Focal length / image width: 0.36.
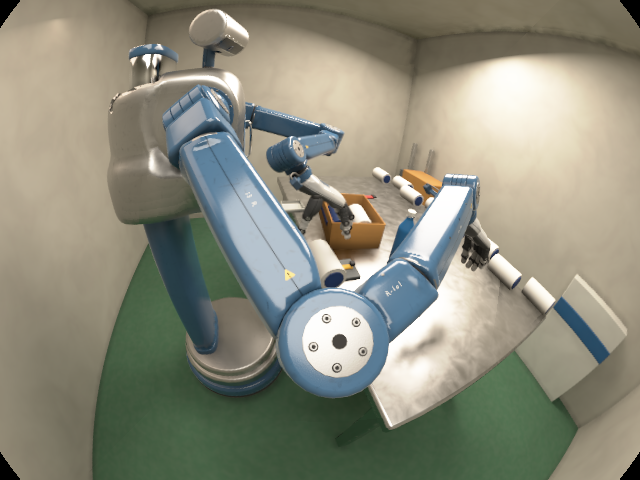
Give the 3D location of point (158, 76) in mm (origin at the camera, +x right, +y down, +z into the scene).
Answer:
(-429, -434, 397)

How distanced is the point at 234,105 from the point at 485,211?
2.242 m

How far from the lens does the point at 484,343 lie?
553 mm

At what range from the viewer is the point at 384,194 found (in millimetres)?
1514

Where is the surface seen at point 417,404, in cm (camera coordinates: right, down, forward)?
(22.9, 38.6, 41.3)

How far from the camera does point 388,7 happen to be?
4.527 feet

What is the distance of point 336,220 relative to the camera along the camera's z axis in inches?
36.65

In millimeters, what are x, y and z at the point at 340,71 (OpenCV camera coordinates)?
(238, -1955, 2183)

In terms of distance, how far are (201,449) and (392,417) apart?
1.107 meters

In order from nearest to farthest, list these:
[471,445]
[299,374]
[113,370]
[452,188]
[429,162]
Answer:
1. [299,374]
2. [452,188]
3. [471,445]
4. [113,370]
5. [429,162]

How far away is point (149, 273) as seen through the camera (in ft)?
5.762

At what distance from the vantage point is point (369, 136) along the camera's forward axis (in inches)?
108.54

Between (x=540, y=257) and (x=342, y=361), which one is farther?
(x=540, y=257)

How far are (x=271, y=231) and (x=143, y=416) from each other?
1.514 meters

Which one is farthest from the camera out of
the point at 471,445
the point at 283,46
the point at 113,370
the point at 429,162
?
the point at 429,162

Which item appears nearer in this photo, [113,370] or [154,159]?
[154,159]

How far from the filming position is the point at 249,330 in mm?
1154

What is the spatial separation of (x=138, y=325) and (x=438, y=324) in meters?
1.908

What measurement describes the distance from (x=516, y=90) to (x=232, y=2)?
2.859 metres

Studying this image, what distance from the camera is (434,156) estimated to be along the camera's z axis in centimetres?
237.8

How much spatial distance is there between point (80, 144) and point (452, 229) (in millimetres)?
1998

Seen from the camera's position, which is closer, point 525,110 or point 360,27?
point 525,110

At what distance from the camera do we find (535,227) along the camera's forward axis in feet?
4.279
